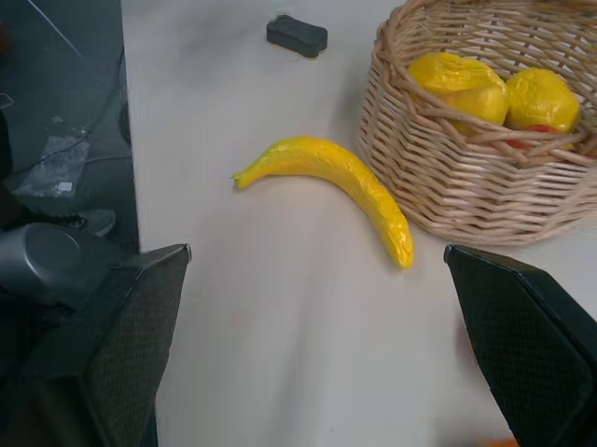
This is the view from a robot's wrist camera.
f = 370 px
Q1. Which is the more distant of the basket at 465,186 and the banana at 336,176?
A1. It's the banana.

Q2. i need the depth for the small black block at 296,34
A2. The camera is 43.0 centimetres from the small black block at 296,34.

Q3. real length of the small black block at 296,34?
A3. Approximately 7.5 centimetres.

